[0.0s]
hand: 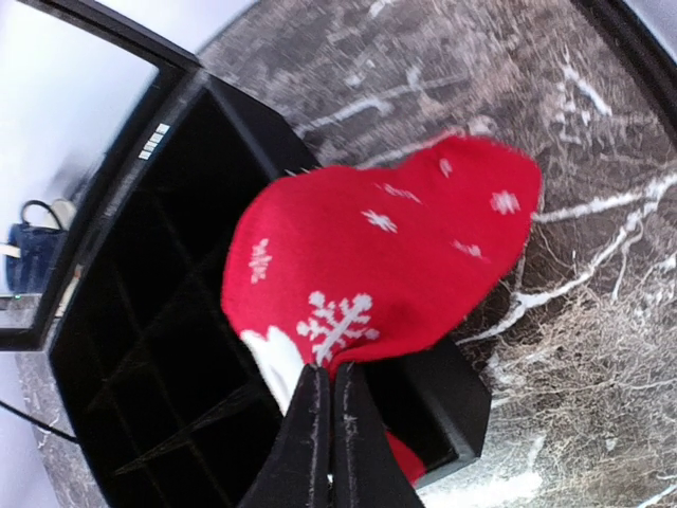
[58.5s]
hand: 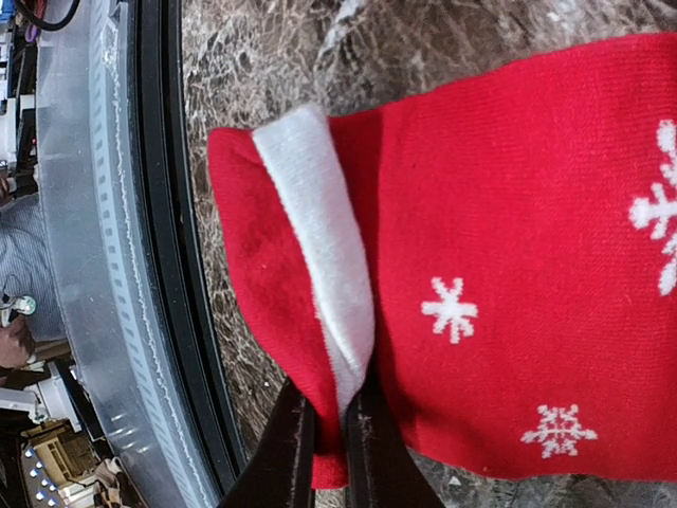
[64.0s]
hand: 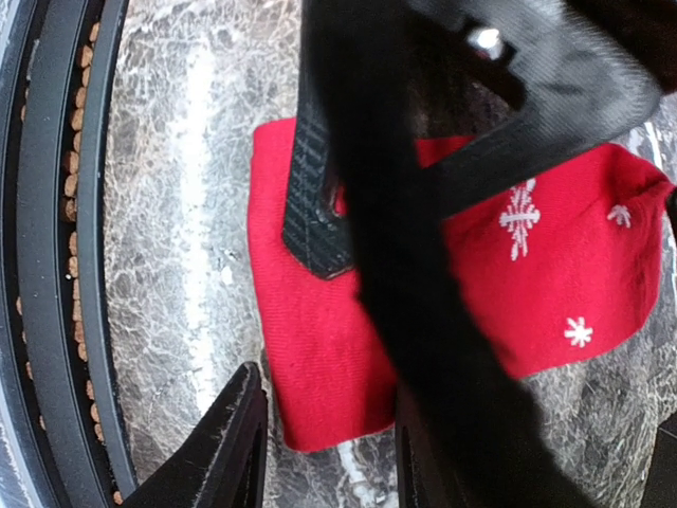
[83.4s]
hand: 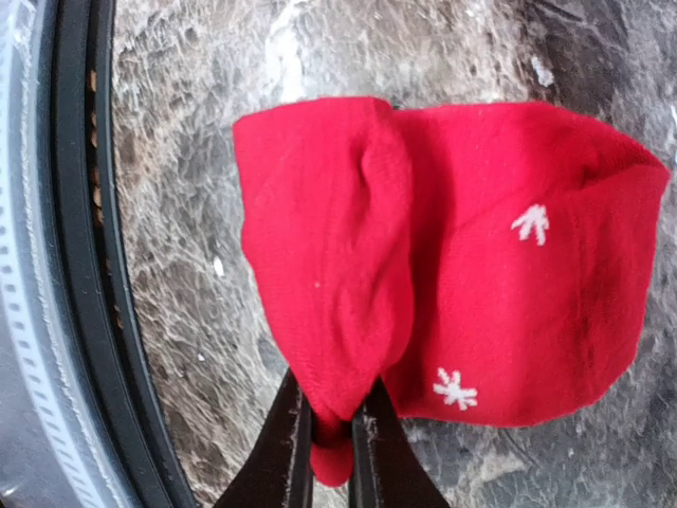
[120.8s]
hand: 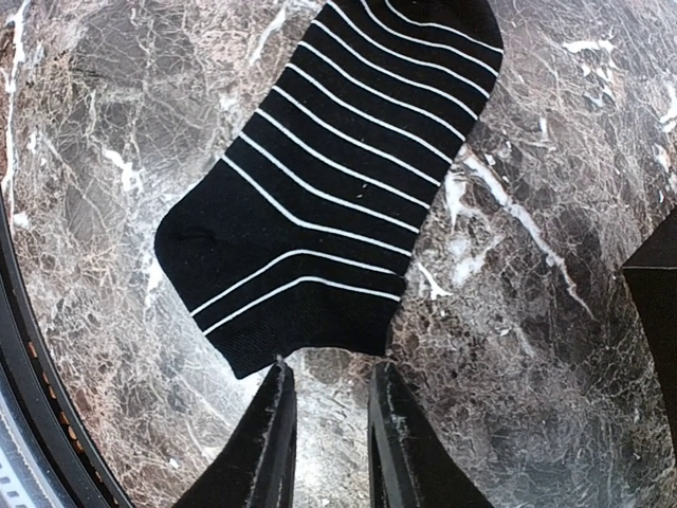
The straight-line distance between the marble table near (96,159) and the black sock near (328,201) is 110mm.
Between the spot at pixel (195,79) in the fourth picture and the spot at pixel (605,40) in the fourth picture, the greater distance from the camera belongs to the spot at pixel (195,79) in the fourth picture.
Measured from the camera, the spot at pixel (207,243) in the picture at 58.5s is 127mm away.
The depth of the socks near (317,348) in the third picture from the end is 95mm.
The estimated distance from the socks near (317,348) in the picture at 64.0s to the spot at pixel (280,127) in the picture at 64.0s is 61mm.
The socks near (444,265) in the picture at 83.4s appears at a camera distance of 73mm.
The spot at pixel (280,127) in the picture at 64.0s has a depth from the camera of 95mm.
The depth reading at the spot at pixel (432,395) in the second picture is 66mm.
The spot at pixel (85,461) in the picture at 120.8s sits 142mm from the camera.
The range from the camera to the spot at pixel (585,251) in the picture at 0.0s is 161mm.
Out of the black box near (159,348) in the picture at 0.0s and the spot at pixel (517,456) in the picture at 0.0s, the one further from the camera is the black box near (159,348) in the picture at 0.0s.
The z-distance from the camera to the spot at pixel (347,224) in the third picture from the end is 80mm.
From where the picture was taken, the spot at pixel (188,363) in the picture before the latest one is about 118mm away.
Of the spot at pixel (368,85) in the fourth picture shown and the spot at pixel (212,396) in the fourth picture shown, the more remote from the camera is the spot at pixel (212,396) in the fourth picture shown.
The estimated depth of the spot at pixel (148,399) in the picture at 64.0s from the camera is 105mm.
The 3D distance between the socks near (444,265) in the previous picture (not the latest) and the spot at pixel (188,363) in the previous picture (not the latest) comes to 93mm.
